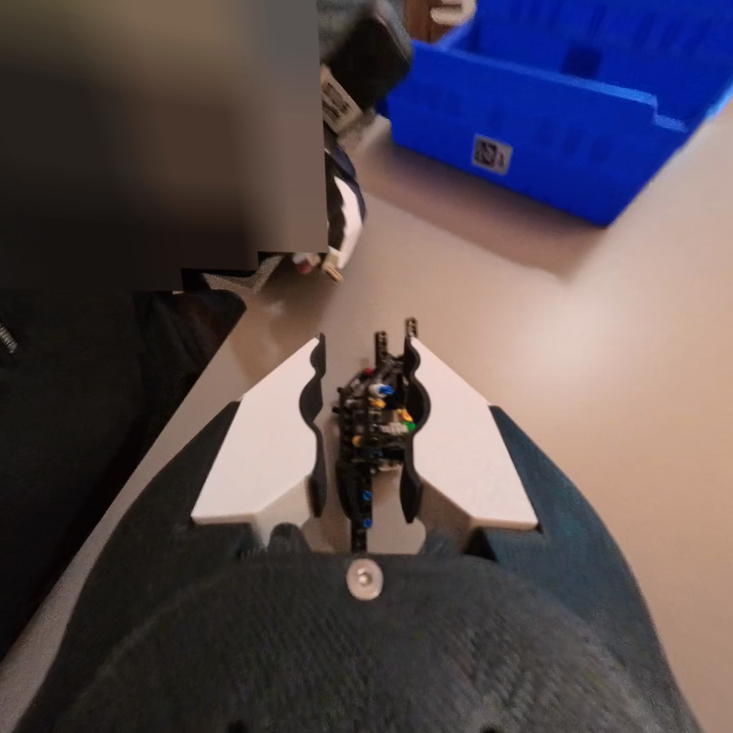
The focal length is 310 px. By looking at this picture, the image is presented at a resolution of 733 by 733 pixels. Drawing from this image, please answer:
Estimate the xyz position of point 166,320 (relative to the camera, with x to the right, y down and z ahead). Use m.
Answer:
(-0.240, -0.055, 0.369)

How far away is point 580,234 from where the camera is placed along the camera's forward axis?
0.30 meters

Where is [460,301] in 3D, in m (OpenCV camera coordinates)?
(0.087, -0.060, 0.284)

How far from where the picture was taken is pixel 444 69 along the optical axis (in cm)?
27.7

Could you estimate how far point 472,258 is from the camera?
30.2 centimetres

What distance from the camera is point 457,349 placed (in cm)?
26.5

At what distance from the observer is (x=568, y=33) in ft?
1.14

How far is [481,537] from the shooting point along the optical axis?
0.204 ft

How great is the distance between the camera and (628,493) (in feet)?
0.69

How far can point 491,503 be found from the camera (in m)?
0.07

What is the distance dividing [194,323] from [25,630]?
302 millimetres

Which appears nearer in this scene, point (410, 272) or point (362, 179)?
point (410, 272)

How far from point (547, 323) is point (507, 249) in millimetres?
87

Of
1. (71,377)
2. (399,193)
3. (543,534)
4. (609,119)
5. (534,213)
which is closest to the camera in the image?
(543,534)

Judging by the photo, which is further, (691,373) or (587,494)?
(691,373)

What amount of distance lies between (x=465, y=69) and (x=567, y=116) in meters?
0.10

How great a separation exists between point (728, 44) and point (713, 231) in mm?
180

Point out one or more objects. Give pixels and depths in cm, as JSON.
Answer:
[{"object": "black beam-built toy assembly", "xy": [373, 420], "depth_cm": 19.0}]
